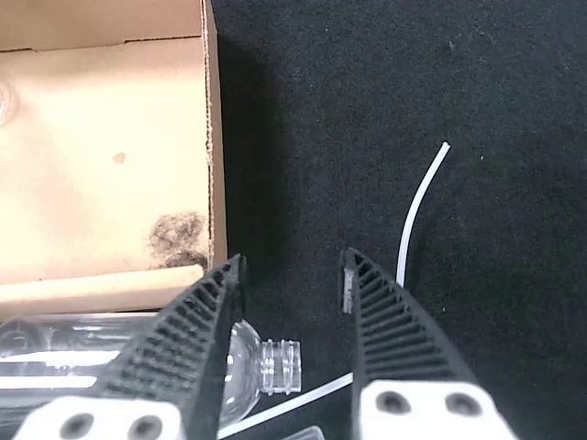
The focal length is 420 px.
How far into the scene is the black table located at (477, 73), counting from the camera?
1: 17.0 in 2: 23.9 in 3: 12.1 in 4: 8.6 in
4: 8.6 in
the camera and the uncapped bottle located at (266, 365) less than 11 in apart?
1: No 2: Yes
2: Yes
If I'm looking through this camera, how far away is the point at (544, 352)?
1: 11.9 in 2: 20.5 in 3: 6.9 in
3: 6.9 in
